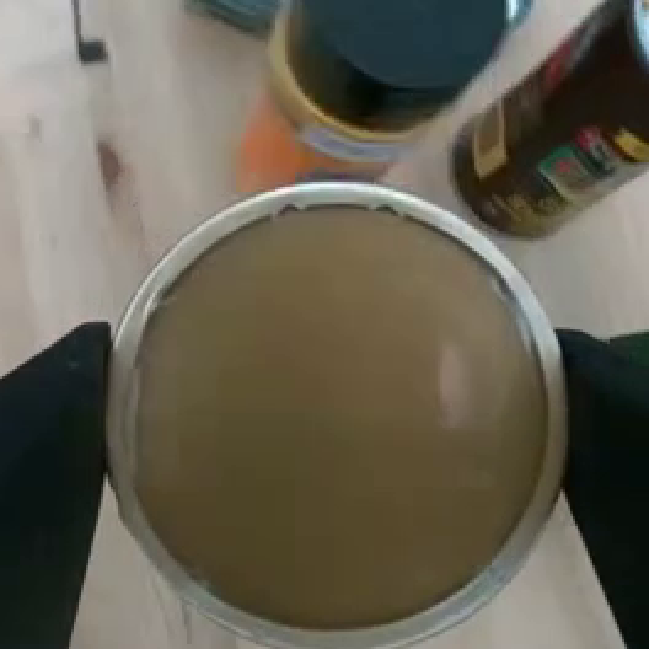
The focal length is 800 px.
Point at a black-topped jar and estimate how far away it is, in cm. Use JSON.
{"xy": [389, 28], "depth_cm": 16.1}
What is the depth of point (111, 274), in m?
0.40
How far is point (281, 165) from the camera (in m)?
0.21
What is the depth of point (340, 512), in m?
0.10
